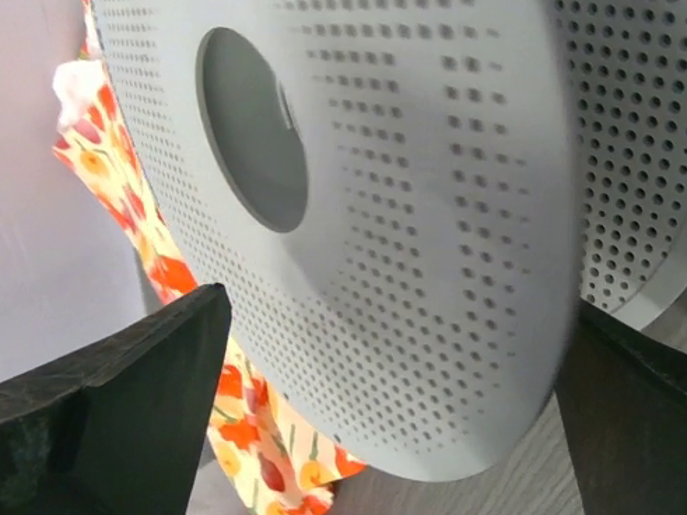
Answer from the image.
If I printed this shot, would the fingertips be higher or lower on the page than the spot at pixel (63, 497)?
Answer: higher
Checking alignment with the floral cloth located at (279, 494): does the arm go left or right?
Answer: left
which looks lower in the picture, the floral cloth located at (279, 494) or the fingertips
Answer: the floral cloth located at (279, 494)
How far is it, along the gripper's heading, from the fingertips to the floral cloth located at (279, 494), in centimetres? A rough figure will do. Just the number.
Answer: 4
